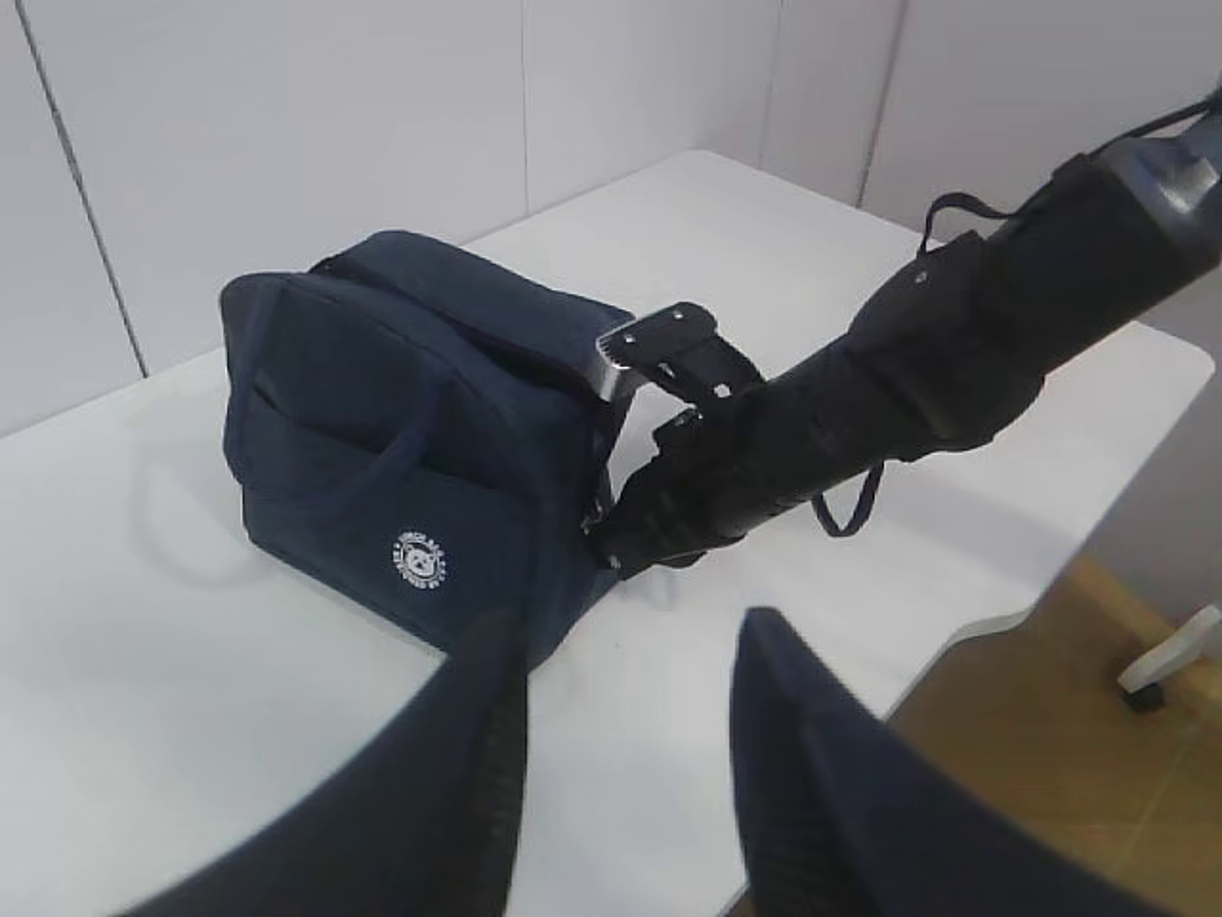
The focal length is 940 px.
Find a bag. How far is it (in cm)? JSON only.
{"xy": [422, 434], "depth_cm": 43.7}
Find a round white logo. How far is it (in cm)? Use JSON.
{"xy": [417, 554], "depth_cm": 48.4}
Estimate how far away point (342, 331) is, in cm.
44.2
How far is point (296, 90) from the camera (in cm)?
69.0
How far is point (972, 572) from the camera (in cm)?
61.1
